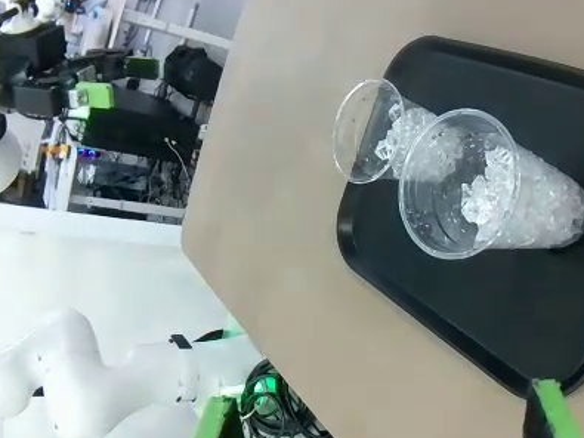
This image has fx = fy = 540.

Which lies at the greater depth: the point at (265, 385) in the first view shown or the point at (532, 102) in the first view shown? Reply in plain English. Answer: Of the point at (265, 385) in the first view shown and the point at (532, 102) in the first view shown, the camera is farther from the point at (265, 385) in the first view shown.
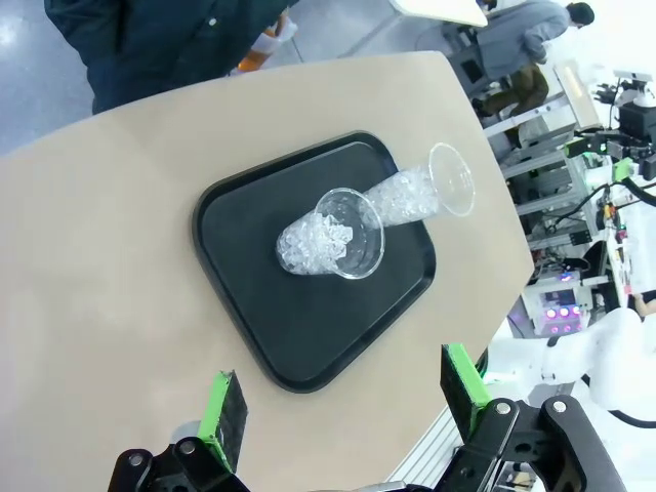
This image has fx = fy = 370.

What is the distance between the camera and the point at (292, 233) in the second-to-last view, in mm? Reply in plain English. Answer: The distance between the lens and the point at (292, 233) in the second-to-last view is 700 mm.
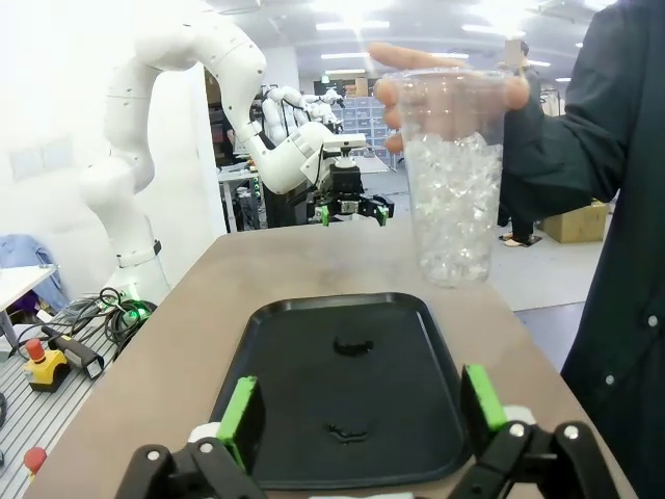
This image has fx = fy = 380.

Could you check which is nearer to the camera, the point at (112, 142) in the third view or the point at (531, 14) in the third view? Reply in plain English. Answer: Comparing how far the point at (112, 142) in the third view and the point at (531, 14) in the third view are from the camera, the nearer is the point at (112, 142) in the third view.
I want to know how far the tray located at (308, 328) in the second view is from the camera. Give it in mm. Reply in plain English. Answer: The tray located at (308, 328) in the second view lies at roughly 443 mm from the camera.
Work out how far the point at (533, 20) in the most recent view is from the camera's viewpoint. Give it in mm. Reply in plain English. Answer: The z-distance from the camera to the point at (533, 20) in the most recent view is 3537 mm.
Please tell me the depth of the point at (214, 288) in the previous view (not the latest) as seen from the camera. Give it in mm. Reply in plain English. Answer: The estimated depth of the point at (214, 288) in the previous view (not the latest) from the camera is 386 mm.
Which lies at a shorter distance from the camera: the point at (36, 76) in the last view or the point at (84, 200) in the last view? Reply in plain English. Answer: For the point at (36, 76) in the last view versus the point at (84, 200) in the last view, closer to the camera is the point at (84, 200) in the last view.
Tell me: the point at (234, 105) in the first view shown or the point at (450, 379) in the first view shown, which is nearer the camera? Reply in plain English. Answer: Of the point at (234, 105) in the first view shown and the point at (450, 379) in the first view shown, the camera is closer to the point at (450, 379) in the first view shown.
